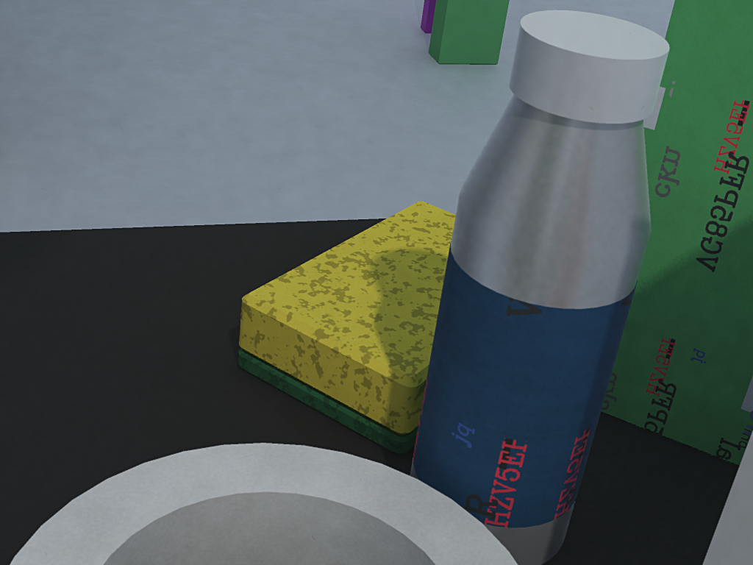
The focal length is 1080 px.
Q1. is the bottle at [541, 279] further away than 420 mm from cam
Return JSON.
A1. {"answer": false}

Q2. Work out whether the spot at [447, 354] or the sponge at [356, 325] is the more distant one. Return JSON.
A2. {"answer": "sponge at [356, 325]"}

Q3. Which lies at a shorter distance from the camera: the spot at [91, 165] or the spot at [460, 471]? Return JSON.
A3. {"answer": "spot at [460, 471]"}

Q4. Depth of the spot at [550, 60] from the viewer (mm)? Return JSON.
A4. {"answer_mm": 208}

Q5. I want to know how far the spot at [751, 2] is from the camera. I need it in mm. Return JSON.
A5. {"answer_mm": 258}

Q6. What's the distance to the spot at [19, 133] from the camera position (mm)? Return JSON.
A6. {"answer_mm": 2023}

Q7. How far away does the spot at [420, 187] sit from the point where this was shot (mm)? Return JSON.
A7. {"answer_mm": 2028}

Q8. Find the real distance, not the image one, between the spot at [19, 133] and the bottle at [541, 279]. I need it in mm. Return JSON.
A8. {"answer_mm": 1954}

